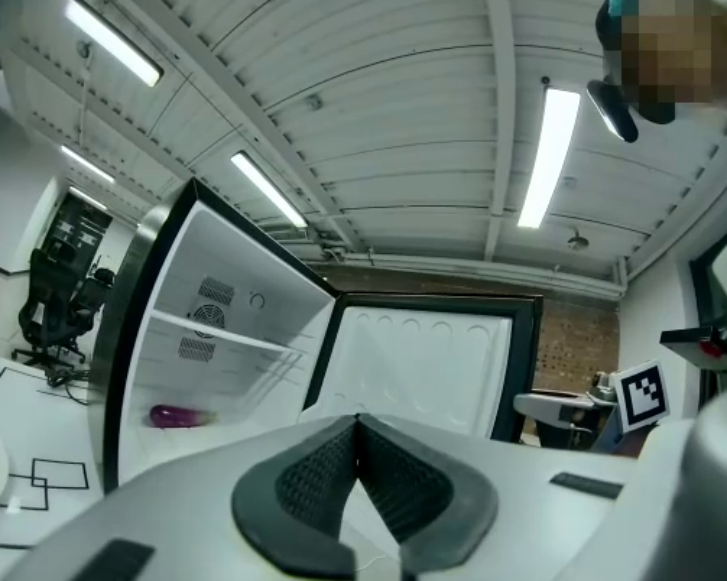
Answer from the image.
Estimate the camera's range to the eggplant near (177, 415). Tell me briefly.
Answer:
It's roughly 35.3 cm from the lens.
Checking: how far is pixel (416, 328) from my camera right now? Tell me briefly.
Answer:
Roughly 39.2 cm from the viewpoint.
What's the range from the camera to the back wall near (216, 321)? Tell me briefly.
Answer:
The camera is 45.4 cm from the back wall near (216, 321).
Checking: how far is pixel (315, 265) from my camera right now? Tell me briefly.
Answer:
It's 406.3 cm away.
